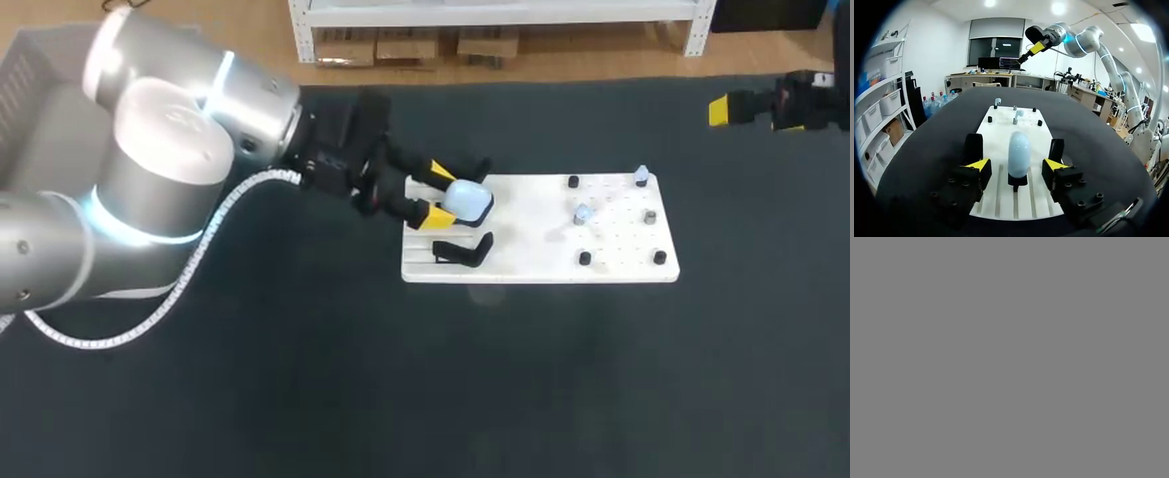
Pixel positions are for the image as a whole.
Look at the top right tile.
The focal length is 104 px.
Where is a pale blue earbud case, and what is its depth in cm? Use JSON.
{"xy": [1019, 150], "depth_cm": 9.7}
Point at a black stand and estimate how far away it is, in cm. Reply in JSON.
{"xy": [1018, 181], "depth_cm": 9.6}
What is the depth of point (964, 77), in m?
2.339
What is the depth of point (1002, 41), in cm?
223.1
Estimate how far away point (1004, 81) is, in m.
2.159
